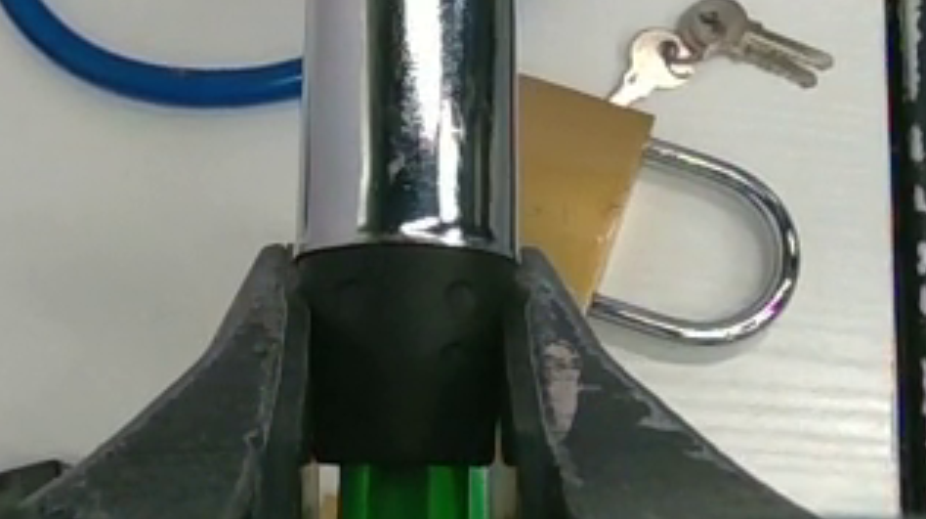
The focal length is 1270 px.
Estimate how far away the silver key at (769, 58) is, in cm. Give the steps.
Actual size ~ 4.3 cm
Edges: (688, 12), (815, 84)
Size in pixels = sqrt((815 - 688)**2 + (84 - 12)**2) = 146 px
Distance = focal length * actual size / size in pixels = 1270 * 4.3 / 146 = 37.4 cm
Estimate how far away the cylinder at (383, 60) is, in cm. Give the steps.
Actual size ~ 2.0 cm
Edges: (305, 59), (513, 62)
Size in pixels = sqrt((513 - 305)**2 + (62 - 59)**2) = 208 px
Distance = focal length * actual size / size in pixels = 1270 * 2.0 / 208 = 12.2 cm
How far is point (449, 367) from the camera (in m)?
0.112
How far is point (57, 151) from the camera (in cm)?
38.6
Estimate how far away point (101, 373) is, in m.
0.354
